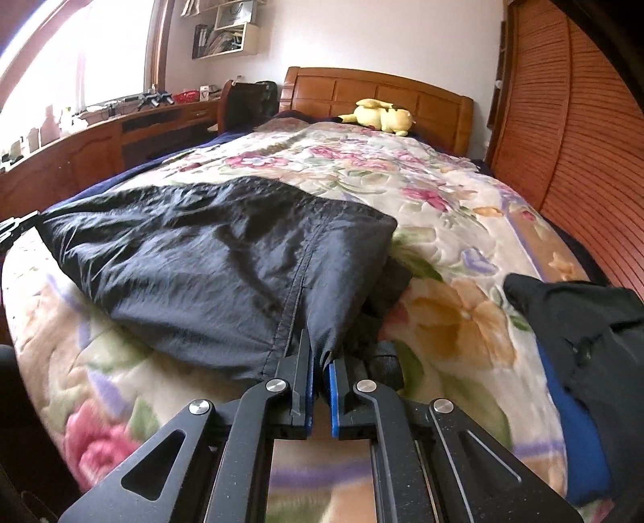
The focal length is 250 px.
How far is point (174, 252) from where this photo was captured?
194 millimetres

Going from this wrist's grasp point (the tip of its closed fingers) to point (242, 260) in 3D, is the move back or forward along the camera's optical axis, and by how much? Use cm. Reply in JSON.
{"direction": "forward", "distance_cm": 5.9}

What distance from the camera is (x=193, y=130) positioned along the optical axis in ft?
4.500

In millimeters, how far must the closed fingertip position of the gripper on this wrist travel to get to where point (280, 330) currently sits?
26

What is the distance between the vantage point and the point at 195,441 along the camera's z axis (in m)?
0.049

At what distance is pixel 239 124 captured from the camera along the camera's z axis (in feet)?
4.072

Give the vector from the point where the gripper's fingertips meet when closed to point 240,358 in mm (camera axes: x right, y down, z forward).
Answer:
(-48, 13, 3)

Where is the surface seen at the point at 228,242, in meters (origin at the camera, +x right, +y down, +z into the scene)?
(-0.081, -0.027, 0.206)

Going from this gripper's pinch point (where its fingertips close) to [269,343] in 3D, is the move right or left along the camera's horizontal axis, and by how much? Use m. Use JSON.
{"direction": "left", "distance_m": 0.030}

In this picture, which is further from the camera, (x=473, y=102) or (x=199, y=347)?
(x=473, y=102)

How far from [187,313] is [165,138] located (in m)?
1.621

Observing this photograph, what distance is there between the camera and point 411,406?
2.79 inches

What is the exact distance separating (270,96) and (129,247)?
1.876m

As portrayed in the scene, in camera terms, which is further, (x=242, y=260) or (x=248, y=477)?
(x=242, y=260)

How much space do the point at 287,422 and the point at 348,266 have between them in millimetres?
110

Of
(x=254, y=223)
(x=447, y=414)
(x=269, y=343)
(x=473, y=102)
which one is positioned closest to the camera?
(x=447, y=414)

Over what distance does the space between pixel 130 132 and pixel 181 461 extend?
1.571 meters

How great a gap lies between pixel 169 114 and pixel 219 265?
1629 millimetres

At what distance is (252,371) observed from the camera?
4.99 inches

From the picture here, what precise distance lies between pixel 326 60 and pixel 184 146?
3.979ft

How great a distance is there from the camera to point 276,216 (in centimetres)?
24.1

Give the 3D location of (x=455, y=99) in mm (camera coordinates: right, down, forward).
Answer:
(965, -1247, 1255)

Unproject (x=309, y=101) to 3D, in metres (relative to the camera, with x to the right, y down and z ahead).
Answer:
(-0.085, -1.257, 1.495)

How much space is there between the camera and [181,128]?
4.158ft

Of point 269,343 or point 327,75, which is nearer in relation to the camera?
point 269,343

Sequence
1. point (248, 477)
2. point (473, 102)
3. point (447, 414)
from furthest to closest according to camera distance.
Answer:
point (473, 102) → point (447, 414) → point (248, 477)

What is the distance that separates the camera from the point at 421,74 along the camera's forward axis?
4.053 ft
